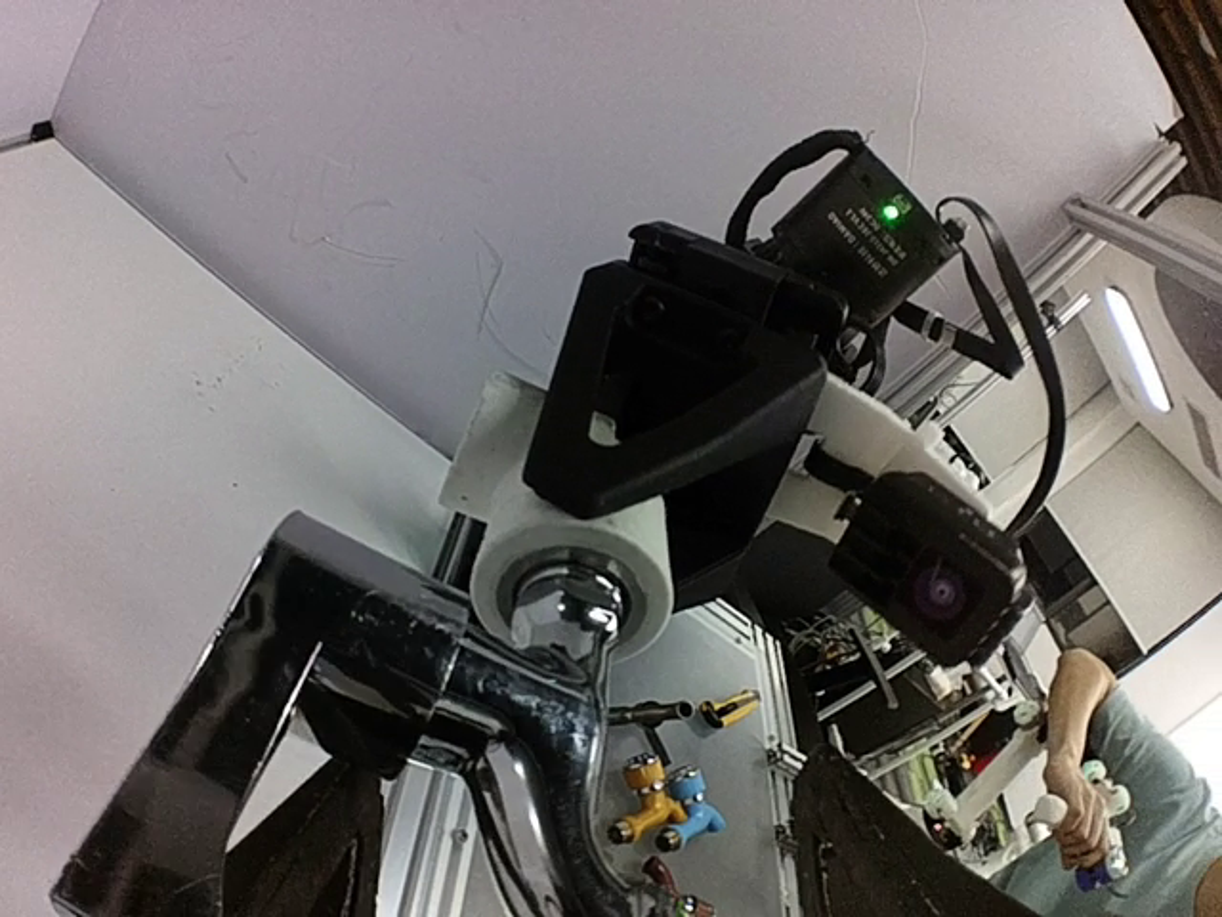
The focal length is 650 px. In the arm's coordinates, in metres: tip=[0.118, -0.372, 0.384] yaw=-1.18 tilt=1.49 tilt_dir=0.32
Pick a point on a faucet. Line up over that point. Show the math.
Faucet: pixel (505, 698)
Spot straight below the gripper: below the image
Offset right in the image ≈ -0.024 m
Offset up in the image ≈ -0.001 m
Image right, in the arm's axes = (cos(yaw), sin(yaw)) = (cos(-1.18), sin(-1.18)) = (0.381, -0.925)
Image up, in the arm's axes = (-sin(yaw), cos(yaw)) = (0.925, 0.381)
Move = offset right × image right + offset up × image up = -0.024 × (0.381, -0.925) + (-0.001) × (0.925, 0.381) = (-0.010, 0.022) m
New position = tip + move = (0.118, -0.372) + (-0.010, 0.022) = (0.108, -0.350) m
Length of the move = √((-0.010)² + 0.022²) = 0.024 m
Lined up to begin with (within 0.02 m)? 0.024 ≥ 0.02, so no
